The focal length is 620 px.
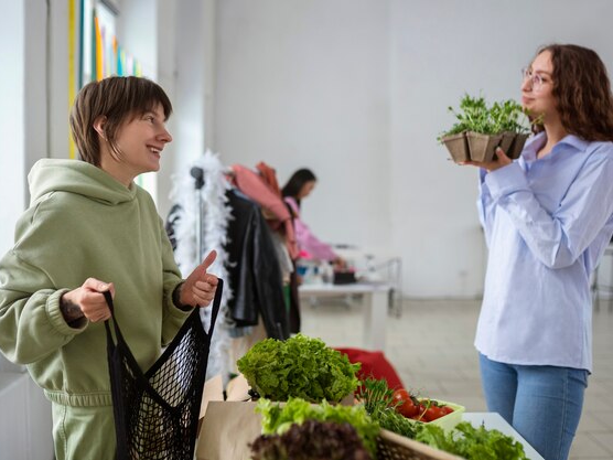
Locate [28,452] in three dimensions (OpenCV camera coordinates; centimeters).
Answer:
(-89, 71, 200)

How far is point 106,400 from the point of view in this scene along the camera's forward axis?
125 centimetres

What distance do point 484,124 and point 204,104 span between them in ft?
18.1

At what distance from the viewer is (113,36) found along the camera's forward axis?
383 cm

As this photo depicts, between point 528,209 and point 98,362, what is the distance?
1156 mm

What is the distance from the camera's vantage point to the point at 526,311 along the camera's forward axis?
1719mm

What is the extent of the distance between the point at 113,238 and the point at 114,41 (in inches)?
114

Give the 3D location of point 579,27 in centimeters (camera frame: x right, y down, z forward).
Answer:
(211, -157, 482)

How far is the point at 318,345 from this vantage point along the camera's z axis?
4.46 feet

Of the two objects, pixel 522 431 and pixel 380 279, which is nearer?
pixel 522 431

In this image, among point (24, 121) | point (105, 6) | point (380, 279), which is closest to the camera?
point (24, 121)

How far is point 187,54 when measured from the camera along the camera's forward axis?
6539 mm

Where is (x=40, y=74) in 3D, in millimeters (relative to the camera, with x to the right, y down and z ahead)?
(-896, -523, 2096)

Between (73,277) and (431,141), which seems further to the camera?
(431,141)

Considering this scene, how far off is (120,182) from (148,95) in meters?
0.20

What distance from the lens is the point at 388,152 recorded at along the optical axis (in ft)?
28.8

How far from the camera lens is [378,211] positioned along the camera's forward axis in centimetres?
880

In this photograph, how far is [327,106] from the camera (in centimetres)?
872

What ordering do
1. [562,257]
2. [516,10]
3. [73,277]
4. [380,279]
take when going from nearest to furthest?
[73,277]
[562,257]
[380,279]
[516,10]

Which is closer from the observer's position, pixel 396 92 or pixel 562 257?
pixel 562 257

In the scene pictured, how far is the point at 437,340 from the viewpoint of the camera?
6.25 meters

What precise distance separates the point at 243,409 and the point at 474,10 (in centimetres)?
731

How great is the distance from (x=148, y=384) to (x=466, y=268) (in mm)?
7991
